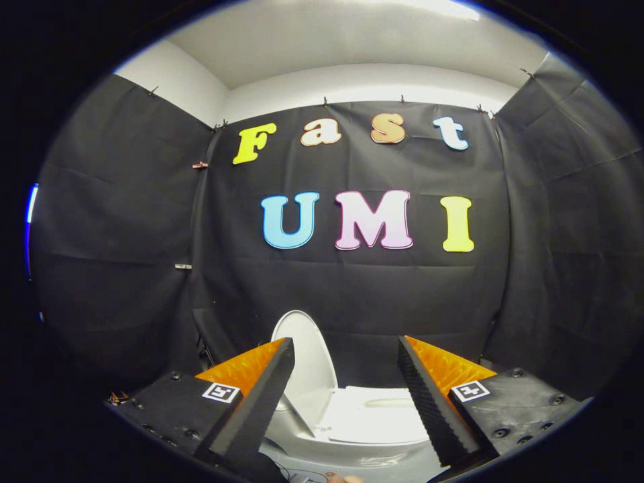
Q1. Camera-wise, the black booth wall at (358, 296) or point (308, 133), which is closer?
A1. The black booth wall at (358, 296).

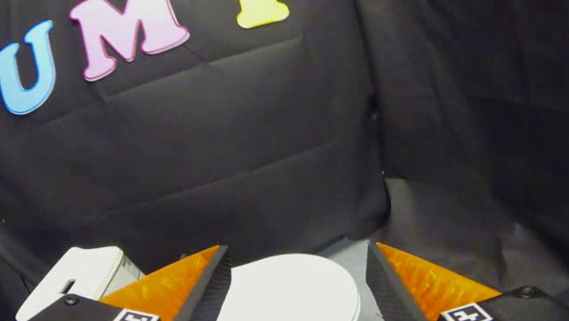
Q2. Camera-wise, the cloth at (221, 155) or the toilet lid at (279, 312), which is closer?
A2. The toilet lid.

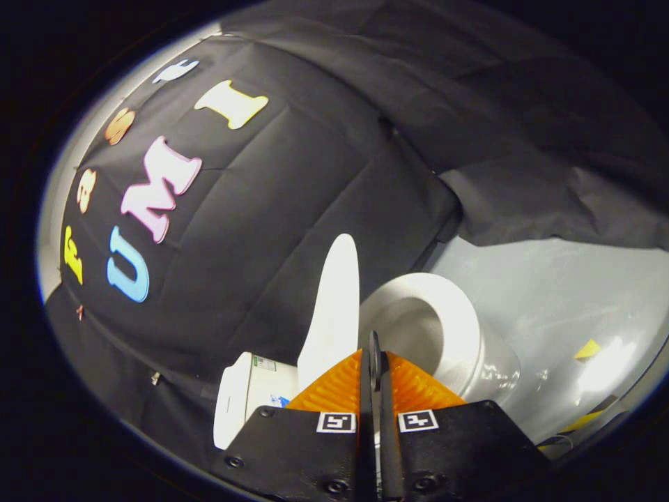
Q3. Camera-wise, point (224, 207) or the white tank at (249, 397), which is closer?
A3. The white tank at (249, 397).

